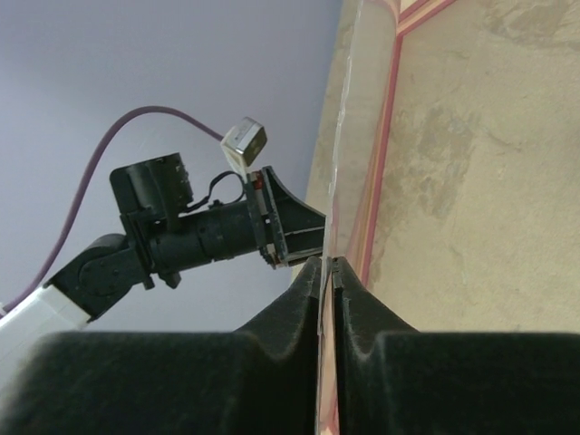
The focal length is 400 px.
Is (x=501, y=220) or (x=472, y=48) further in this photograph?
(x=472, y=48)

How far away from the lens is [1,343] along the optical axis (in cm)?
38.7

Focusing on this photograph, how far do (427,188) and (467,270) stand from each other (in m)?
0.081

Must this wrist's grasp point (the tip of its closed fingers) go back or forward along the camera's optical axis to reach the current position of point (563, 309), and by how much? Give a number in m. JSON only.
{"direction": "forward", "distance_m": 0.028}

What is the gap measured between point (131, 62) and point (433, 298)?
0.543m

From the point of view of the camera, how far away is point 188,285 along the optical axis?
70.8 cm

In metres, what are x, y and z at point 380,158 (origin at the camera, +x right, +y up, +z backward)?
(0.090, 0.059, -0.384)

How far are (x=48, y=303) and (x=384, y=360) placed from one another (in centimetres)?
43.5

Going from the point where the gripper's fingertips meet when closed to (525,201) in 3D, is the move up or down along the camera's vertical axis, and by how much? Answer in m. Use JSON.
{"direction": "up", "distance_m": 0.027}

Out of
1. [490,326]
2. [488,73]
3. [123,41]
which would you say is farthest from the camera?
[123,41]

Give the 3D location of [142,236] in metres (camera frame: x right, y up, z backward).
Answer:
(-0.142, -0.019, -0.398)

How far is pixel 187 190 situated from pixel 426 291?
0.251 meters

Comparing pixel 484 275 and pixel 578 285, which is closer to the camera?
pixel 578 285

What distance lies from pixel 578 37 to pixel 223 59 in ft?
1.706

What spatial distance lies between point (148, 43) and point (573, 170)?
0.586 meters

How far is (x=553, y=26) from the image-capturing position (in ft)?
0.663

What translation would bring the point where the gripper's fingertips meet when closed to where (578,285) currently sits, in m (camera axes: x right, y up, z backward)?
(0.122, -0.014, -0.022)

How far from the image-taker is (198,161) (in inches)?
25.58

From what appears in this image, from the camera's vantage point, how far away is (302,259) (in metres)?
0.422

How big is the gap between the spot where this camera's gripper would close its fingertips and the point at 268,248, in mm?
244

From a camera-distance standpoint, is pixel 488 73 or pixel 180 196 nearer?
pixel 488 73

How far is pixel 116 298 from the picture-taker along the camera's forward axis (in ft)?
1.331

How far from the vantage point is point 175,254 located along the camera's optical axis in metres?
0.401

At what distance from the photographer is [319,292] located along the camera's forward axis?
0.349 ft

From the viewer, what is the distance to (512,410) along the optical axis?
0.093 feet

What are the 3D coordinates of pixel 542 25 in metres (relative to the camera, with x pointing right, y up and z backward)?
(0.143, 0.109, -0.210)

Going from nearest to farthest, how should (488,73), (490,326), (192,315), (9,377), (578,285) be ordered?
(578,285)
(490,326)
(488,73)
(9,377)
(192,315)
